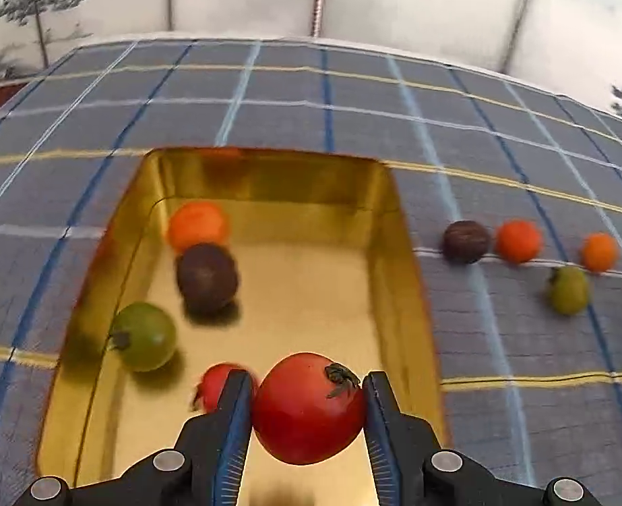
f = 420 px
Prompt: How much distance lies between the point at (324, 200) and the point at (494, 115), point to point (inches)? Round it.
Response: About 13 in.

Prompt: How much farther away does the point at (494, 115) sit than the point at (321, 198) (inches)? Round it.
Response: About 7 in.

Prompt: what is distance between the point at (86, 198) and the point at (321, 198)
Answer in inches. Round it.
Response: About 8 in.

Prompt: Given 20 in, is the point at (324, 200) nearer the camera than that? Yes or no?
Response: Yes.

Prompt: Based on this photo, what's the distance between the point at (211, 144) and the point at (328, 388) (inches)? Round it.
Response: About 12 in.

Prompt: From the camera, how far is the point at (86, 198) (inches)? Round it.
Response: About 12 in.

